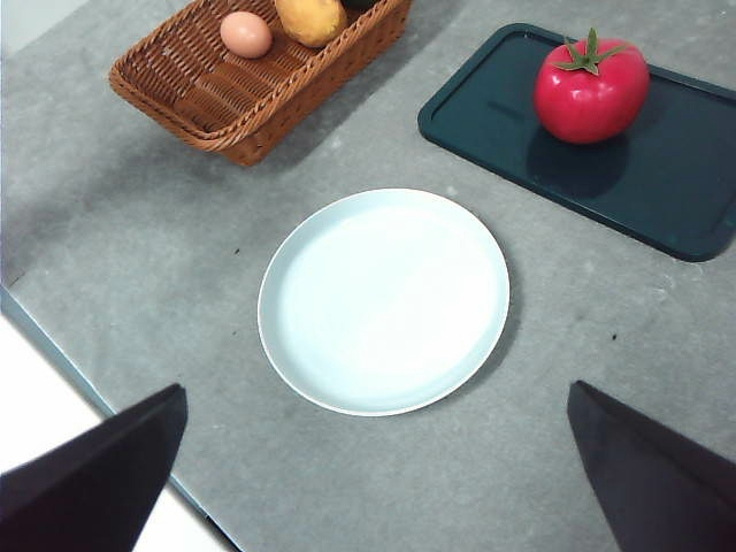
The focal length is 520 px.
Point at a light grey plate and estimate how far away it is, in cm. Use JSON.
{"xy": [385, 299], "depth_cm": 39.0}
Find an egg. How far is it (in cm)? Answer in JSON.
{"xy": [247, 32], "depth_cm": 51.8}
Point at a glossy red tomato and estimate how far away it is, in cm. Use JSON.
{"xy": [589, 91], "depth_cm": 37.5}
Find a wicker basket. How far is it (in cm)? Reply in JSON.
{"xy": [259, 81], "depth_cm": 53.4}
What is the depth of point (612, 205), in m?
0.393
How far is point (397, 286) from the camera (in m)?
0.394
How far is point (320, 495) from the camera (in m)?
0.334
